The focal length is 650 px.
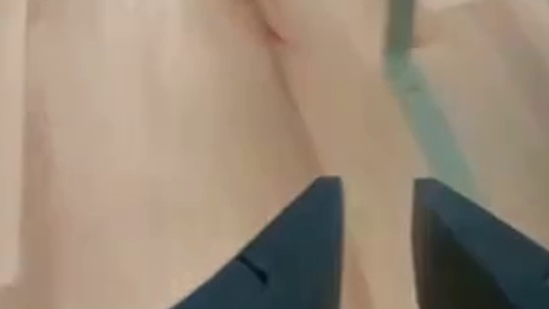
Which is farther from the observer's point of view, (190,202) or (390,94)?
(390,94)

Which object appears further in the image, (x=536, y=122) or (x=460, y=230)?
(x=536, y=122)

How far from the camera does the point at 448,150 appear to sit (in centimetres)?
30.8

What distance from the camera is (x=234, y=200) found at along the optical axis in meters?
0.30

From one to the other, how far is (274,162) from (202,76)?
0.238 feet

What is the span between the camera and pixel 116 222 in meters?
0.30

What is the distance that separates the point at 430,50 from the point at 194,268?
17.2 centimetres

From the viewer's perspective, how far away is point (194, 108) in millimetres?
340

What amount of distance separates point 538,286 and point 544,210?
23.5cm

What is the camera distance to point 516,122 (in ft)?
1.03

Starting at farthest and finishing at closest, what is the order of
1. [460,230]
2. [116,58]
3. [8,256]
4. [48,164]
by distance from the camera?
[116,58], [48,164], [8,256], [460,230]

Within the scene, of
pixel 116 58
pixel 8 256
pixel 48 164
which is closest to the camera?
pixel 8 256

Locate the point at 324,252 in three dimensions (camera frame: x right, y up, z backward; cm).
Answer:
(0.6, -1.1, -7.8)

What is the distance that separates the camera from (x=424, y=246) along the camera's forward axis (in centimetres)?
9.6

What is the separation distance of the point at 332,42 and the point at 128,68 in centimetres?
11.4

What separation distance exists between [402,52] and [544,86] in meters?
0.08

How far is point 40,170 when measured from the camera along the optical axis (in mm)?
326

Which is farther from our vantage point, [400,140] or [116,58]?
[116,58]

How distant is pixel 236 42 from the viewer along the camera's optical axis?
1.210 feet

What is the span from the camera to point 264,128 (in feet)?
1.07

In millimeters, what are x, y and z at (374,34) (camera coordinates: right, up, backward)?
(57, 68, -361)

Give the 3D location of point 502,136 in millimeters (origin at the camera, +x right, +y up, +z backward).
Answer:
(112, 9, -309)
